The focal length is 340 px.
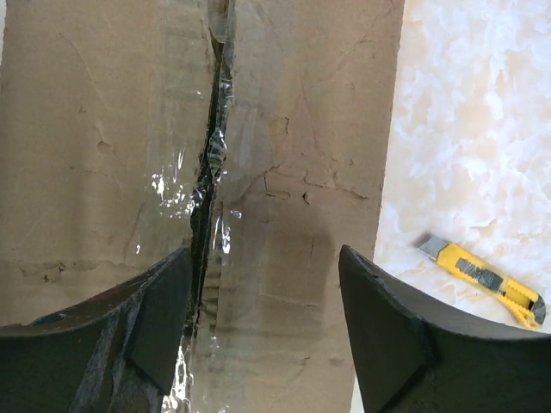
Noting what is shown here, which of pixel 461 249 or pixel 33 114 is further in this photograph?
pixel 461 249

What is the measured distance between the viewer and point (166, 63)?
0.139 meters

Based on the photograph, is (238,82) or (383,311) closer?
(383,311)

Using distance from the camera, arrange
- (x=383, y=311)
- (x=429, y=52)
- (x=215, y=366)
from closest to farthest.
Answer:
(x=383, y=311), (x=215, y=366), (x=429, y=52)

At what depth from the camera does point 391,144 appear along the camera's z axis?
274mm

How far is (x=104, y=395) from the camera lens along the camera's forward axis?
2.69 inches

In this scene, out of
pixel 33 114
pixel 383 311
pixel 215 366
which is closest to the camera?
pixel 383 311

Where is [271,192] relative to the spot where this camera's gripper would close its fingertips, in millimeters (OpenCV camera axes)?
(2, -28, 3)

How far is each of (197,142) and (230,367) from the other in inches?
4.05

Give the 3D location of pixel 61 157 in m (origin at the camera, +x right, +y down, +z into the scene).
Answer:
(-0.086, -0.021, 0.135)

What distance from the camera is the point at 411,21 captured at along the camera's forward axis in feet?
0.886

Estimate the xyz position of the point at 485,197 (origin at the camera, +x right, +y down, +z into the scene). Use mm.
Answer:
(185, -11, 295)

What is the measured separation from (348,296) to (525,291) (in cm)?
26.6

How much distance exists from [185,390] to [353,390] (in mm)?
82

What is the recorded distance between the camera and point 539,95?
29.9cm

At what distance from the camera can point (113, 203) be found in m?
0.140

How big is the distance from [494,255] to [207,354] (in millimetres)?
275

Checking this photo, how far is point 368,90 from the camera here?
0.157 meters

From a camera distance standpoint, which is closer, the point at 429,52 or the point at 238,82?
the point at 238,82

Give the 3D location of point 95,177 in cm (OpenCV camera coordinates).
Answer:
(-7.4, -1.3, 13.8)

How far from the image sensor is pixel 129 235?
0.466 ft

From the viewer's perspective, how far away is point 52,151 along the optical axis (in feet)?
0.439

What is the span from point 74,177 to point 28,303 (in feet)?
0.180

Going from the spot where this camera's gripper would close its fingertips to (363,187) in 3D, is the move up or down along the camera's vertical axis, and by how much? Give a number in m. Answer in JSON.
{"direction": "up", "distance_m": 0.031}

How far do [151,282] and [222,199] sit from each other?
5.7 cm

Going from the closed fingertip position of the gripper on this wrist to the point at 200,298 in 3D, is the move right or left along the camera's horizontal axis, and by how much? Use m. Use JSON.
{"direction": "left", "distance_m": 0.030}

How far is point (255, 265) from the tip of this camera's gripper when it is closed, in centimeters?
0.9
